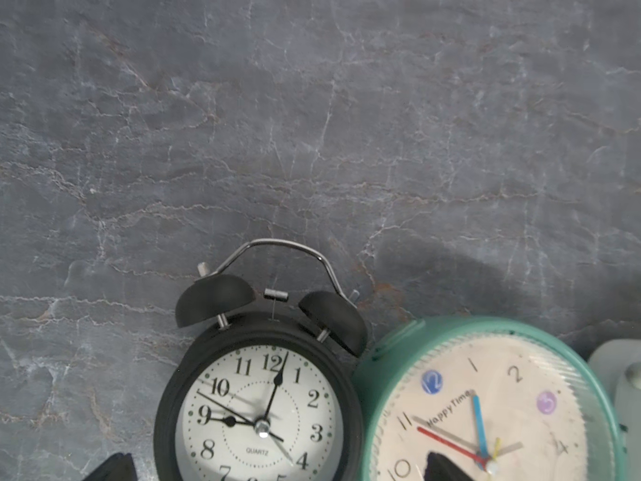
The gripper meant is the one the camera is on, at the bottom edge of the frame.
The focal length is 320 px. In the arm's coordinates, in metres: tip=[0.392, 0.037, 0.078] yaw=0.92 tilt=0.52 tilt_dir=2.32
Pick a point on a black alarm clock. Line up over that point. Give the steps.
Black alarm clock: at (261, 426)
Where the gripper would land: (271, 420)
Offset right in the image ~ -0.004 m
Offset up in the image ~ -0.002 m
Image right, in the arm's axes = (cos(yaw), sin(yaw)) = (cos(0.92), sin(0.92)) = (0.606, 0.796)
Image up, in the arm's axes = (-sin(yaw), cos(yaw)) = (-0.796, 0.606)
Move = offset right * image right + offset up * image up = -0.004 * (0.606, 0.796) + (-0.002) * (-0.796, 0.606) = (-0.001, -0.004) m
Target = tip + move = (0.392, 0.037) + (-0.001, -0.004) = (0.391, 0.033) m
Distance to move = sqrt((-0.001)**2 + (-0.004)**2) = 0.004 m
Already lined up (within 0.02 m)? 0.004 < 0.02, so yes
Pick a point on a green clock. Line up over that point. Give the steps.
Green clock: at (514, 415)
Where the gripper would land: (271, 420)
Offset right in the image ~ 0.115 m
Offset up in the image ~ -0.004 m
Image right, in the arm's axes = (cos(yaw), sin(yaw)) = (cos(0.92), sin(0.92)) = (0.606, 0.796)
Image up, in the arm's axes = (-sin(yaw), cos(yaw)) = (-0.796, 0.606)
Move = offset right * image right + offset up * image up = 0.115 * (0.606, 0.796) + (-0.004) * (-0.796, 0.606) = (0.073, 0.089) m
Target = tip + move = (0.392, 0.037) + (0.073, 0.089) = (0.465, 0.126) m
Distance to move = sqrt(0.073**2 + 0.089**2) = 0.115 m
Already lined up (within 0.02 m)? 0.115 >= 0.02, so no
